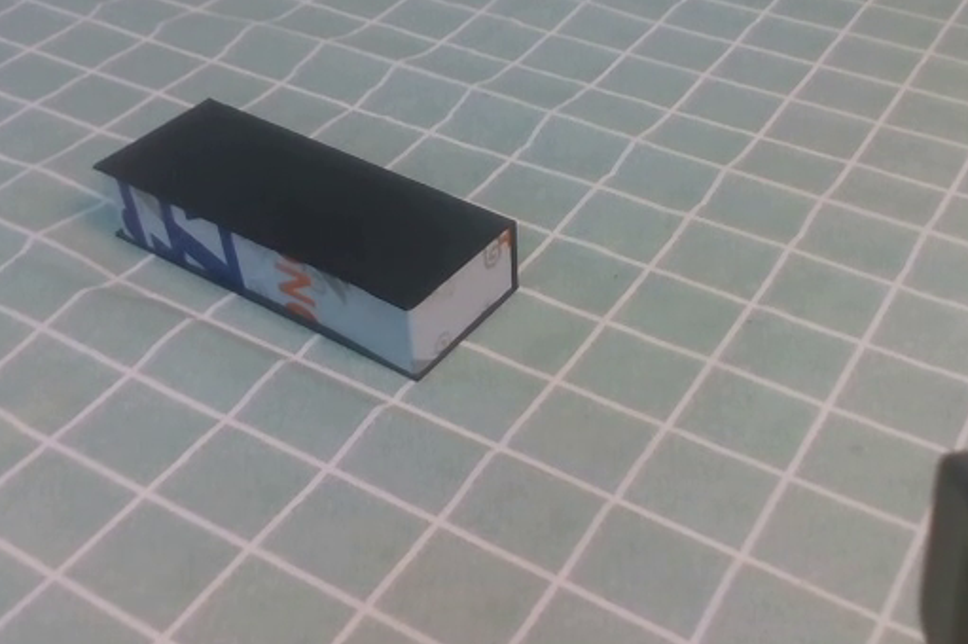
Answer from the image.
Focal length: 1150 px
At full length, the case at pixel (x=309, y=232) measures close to 18.1cm.
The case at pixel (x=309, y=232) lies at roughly 47.2cm from the camera.
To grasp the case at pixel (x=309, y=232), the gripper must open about 7.6cm.
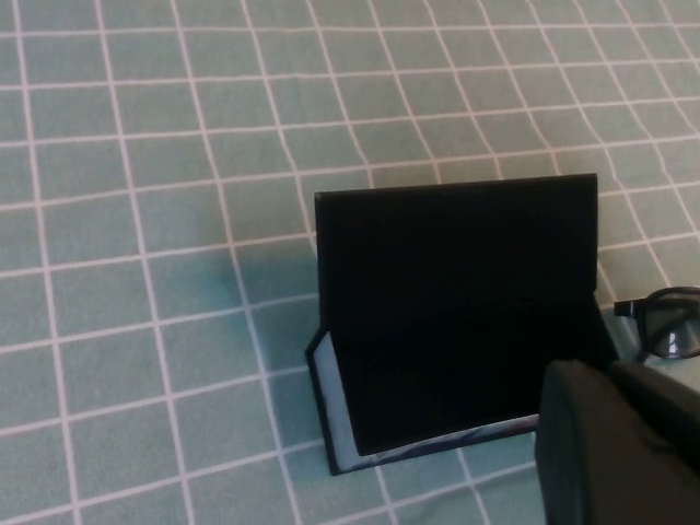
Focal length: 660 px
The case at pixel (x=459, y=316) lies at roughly 34.6cm from the camera.
